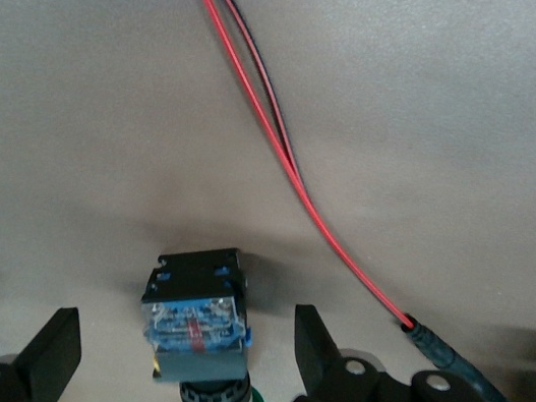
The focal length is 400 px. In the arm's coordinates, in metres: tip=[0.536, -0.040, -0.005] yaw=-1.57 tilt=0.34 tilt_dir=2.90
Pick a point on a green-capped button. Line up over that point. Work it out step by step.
Green-capped button: at (192, 320)
Going straight down, the gripper lands at: (189, 317)
Offset right in the picture ≈ 0.005 m
Offset up in the picture ≈ 0.018 m
Picture right, in the arm's axes = (cos(yaw), sin(yaw)) = (cos(-1.57), sin(-1.57)) = (0.001, -1.000)
Picture up, in the arm's axes = (-sin(yaw), cos(yaw)) = (1.000, 0.001)
Move = offset right · picture right + offset up · picture up = 0.005 · (0.001, -1.000) + 0.018 · (1.000, 0.001) = (0.018, -0.005) m
New position = tip + move = (0.536, -0.040) + (0.018, -0.005) = (0.554, -0.045) m
Length of the move = √(0.018² + (-0.005)²) = 0.019 m
Lined up before moving (within 0.02 m)? 0.019 < 0.02, so yes
